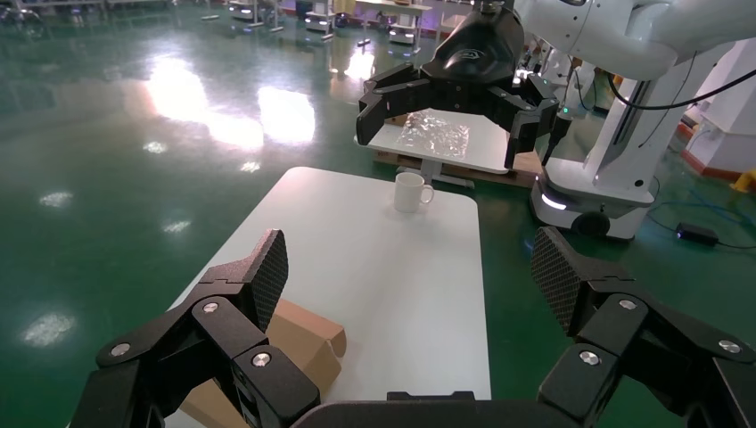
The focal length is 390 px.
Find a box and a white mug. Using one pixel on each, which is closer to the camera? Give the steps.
Box: pixel (308, 336), depth ≈ 61.0 cm
White mug: pixel (410, 186), depth ≈ 100.0 cm
Compare the depths: 61.0 < 100.0
Closer to the camera: box
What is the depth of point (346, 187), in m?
1.129
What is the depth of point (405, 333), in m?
0.706
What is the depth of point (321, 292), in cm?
77.7
